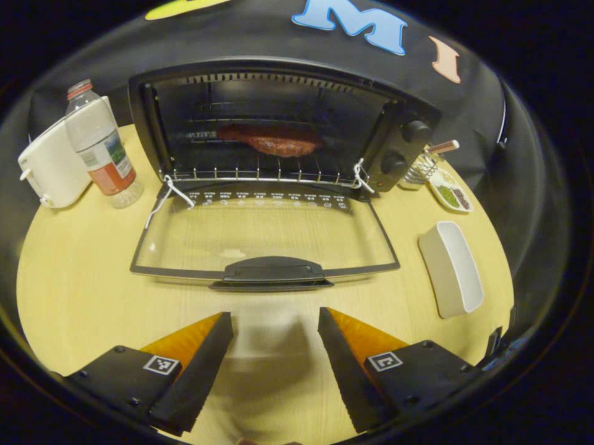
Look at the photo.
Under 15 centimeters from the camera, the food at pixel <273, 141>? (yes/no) No.
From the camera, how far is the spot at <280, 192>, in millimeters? 266 millimeters.
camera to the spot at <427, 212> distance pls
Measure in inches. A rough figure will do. 12 inches.
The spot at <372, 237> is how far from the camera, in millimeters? 251 millimeters.
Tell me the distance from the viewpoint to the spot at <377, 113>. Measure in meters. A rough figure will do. 0.18 meters.
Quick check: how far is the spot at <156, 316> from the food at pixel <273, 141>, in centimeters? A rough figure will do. 26 centimeters.
